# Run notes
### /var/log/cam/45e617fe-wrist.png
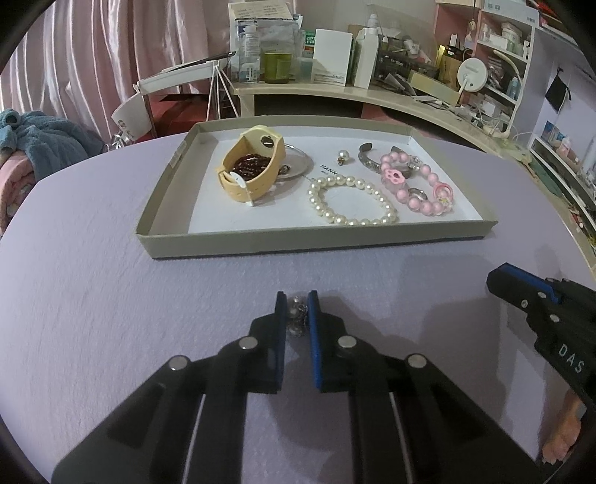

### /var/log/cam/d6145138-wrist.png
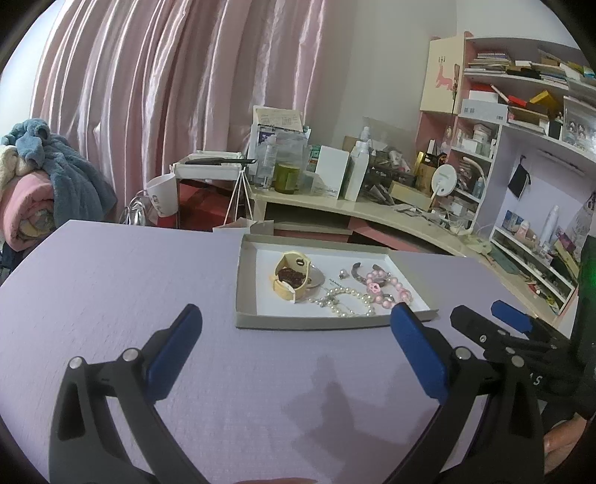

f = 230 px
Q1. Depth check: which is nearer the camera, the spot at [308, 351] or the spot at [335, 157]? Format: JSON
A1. {"value": "spot at [308, 351]"}

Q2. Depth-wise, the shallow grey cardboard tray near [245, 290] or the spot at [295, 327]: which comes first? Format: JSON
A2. {"value": "spot at [295, 327]"}

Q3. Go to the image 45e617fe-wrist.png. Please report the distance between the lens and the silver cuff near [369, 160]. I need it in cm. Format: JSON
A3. {"value_cm": 22.7}

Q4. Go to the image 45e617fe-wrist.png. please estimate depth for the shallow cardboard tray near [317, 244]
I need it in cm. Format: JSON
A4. {"value_cm": 14.8}

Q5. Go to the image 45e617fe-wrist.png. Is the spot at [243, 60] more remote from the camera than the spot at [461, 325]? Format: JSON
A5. {"value": true}

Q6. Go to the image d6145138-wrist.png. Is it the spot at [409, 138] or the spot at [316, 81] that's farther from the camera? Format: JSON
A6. {"value": "spot at [409, 138]"}

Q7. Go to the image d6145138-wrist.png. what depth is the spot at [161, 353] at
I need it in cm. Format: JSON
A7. {"value_cm": 6.6}

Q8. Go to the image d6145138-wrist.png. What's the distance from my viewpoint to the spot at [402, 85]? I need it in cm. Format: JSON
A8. {"value_cm": 97.4}

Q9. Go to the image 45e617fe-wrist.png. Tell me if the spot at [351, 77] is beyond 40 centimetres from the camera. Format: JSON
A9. {"value": true}

